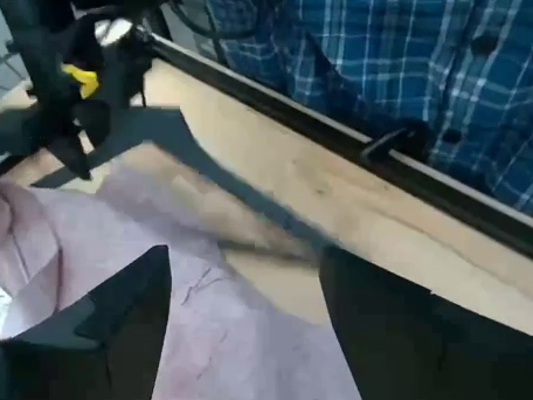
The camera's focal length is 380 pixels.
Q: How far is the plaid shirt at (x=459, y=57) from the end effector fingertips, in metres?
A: 0.328
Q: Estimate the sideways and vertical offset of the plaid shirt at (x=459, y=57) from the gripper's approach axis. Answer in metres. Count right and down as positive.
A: 0.199, -0.056
